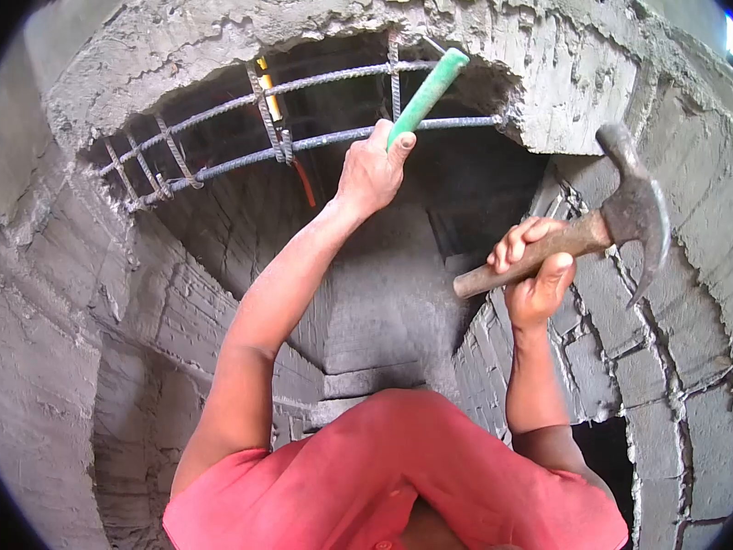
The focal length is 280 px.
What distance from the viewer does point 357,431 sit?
298 mm

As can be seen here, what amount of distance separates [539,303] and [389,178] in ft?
0.74

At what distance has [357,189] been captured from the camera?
339mm

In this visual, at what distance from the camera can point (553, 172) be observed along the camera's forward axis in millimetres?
658

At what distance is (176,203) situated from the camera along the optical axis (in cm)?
65.6

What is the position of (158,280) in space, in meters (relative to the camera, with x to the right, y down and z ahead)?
(-0.477, 0.015, 0.511)

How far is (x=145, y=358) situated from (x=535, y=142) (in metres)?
0.91

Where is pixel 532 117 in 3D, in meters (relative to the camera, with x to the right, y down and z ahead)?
(0.272, -0.260, 0.348)

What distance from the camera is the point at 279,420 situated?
1108 millimetres

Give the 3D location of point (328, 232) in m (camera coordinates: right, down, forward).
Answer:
(-0.048, -0.053, 0.348)

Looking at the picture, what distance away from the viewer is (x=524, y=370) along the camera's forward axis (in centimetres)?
30.3

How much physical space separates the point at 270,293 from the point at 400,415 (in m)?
0.23

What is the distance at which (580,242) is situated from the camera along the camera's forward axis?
0.575 feet

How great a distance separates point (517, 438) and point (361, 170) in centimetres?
46.8

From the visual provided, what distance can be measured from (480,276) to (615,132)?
24.2cm

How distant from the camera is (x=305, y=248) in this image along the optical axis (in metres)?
0.35

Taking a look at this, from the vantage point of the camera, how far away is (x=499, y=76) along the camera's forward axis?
1.043 ft
